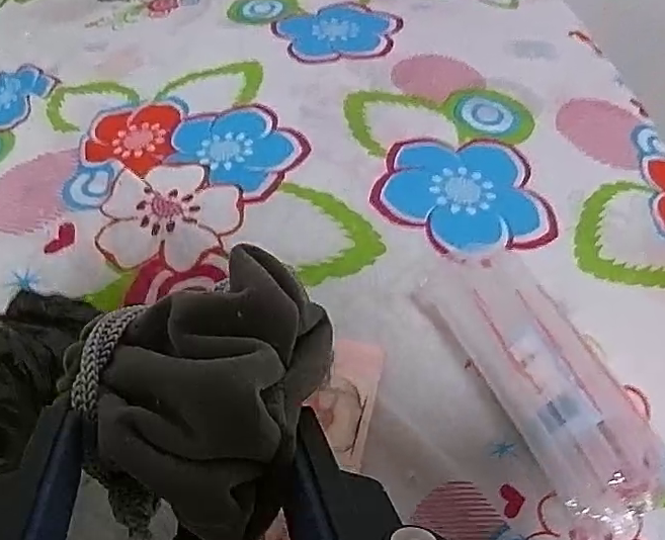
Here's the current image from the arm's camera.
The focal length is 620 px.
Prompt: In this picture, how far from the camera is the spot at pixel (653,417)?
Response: 19.2 cm.

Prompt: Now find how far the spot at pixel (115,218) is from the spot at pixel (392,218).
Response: 12.0 cm.

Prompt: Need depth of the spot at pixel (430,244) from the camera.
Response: 24.9 cm.

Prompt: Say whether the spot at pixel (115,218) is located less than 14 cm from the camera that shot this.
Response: No.

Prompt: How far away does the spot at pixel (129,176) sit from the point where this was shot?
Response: 28.4 cm.

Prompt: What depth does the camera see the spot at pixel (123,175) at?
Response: 28.4 cm.

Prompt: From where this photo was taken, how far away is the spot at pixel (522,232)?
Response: 25.4 cm.

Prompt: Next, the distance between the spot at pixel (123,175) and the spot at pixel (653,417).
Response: 25.0 cm.

